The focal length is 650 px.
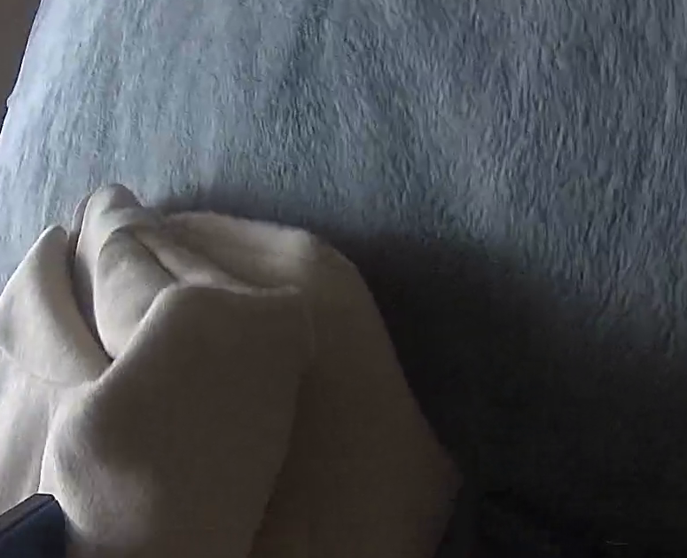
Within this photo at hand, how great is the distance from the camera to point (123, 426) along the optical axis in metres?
0.10

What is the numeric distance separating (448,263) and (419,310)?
0.01 meters

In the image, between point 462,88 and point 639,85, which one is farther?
point 462,88

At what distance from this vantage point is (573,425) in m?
0.13

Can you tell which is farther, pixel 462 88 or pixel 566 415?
pixel 462 88

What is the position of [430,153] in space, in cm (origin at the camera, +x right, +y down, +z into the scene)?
(2.4, -3.4, 17.7)

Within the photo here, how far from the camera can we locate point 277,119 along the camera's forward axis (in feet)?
0.78

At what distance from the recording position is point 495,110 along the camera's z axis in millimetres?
160

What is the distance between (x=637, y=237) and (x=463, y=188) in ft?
0.17

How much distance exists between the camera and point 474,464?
0.14 meters

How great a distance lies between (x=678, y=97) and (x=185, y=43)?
0.26 meters

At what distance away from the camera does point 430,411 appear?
159mm

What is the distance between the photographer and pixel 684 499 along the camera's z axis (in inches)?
4.18

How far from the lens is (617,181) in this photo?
132 millimetres

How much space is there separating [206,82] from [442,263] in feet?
0.58

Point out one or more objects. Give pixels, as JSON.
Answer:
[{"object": "garment", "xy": [210, 426]}]

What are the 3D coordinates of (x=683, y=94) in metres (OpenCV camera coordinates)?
(0.071, -0.040, 0.122)
